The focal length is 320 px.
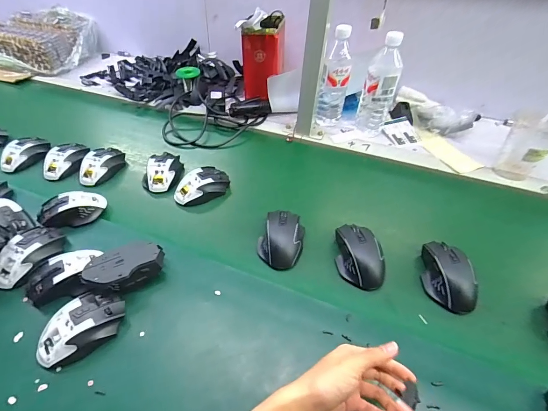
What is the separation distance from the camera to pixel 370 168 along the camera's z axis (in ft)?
2.66

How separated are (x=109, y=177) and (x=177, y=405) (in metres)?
0.47

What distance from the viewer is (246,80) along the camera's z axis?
2.729ft

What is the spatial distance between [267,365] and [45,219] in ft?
1.48

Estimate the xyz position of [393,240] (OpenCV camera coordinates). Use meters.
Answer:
(0.304, 0.091, 0.856)

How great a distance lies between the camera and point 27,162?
0.66 m

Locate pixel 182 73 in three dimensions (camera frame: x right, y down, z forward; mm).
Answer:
(-254, -366, 854)

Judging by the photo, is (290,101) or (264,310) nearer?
(264,310)

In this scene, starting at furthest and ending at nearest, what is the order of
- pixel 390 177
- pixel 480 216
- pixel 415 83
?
1. pixel 415 83
2. pixel 390 177
3. pixel 480 216

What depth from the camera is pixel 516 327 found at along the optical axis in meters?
0.48

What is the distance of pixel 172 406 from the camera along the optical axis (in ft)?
1.24

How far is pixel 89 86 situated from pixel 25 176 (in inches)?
15.82

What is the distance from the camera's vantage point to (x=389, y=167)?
30.77 inches

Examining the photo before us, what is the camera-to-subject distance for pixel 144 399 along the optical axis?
0.38m

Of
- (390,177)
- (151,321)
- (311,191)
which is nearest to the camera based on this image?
(151,321)

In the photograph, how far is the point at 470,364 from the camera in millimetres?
451

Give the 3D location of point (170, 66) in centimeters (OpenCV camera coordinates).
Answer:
(-33.3, -44.4, 98.3)

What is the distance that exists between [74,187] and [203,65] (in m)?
0.54

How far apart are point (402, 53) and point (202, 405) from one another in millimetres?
1226

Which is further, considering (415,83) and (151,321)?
(415,83)

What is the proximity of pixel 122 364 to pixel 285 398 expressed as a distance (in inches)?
8.93

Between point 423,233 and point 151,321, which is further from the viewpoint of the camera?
point 423,233

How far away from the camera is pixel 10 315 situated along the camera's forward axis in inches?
16.92
